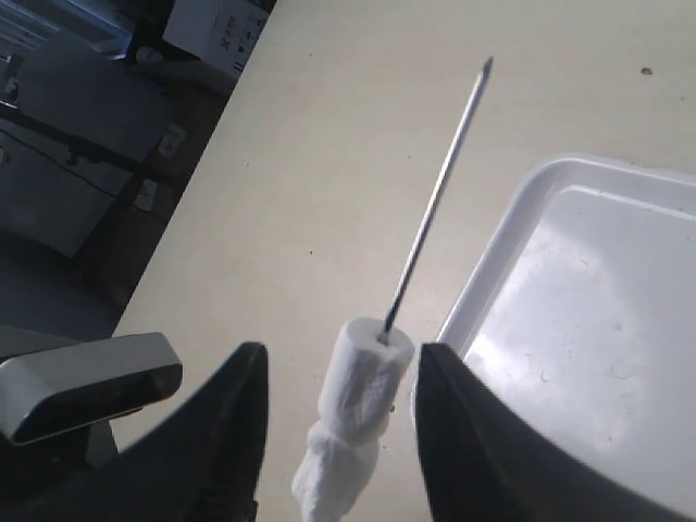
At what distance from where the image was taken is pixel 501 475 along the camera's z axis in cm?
7.0

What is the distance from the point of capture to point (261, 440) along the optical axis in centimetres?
11.0

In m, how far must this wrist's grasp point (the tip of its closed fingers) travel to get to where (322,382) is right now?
0.309

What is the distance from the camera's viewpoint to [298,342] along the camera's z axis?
1.508 feet

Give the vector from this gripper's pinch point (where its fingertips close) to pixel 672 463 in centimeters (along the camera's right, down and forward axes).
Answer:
(13.6, 6.2, 10.5)

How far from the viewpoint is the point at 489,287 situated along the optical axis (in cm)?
32.5

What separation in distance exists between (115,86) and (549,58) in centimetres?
157.6

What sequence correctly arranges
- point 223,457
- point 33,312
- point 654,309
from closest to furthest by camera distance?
1. point 223,457
2. point 654,309
3. point 33,312

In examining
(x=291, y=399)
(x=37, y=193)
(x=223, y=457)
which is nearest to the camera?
(x=223, y=457)

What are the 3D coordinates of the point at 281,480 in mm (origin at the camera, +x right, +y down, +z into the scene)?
(-50, 185, 413)

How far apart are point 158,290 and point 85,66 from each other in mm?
1161

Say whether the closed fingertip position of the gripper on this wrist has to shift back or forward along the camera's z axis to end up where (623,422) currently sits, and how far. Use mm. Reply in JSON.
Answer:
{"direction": "forward", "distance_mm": 125}

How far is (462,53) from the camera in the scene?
43.1 cm

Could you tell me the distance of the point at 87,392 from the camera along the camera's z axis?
208 millimetres

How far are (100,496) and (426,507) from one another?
0.285 meters

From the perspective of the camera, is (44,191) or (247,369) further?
(44,191)

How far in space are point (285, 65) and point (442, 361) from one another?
0.655 meters

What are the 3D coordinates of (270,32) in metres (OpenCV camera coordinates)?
(-0.112, -0.302, 0.791)

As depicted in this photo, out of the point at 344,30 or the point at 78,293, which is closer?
the point at 344,30

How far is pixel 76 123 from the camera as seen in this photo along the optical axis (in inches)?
61.07

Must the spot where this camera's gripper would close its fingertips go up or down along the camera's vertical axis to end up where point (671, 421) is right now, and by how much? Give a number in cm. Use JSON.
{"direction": "down", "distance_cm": 4.6}

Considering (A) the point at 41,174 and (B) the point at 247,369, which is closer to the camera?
(B) the point at 247,369

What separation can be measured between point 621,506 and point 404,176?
37.8cm

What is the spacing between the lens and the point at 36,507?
0.060 meters

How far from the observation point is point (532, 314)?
29.9 centimetres

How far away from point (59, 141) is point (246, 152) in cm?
84.3

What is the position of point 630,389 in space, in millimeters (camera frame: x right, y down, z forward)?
(130, 70, 248)
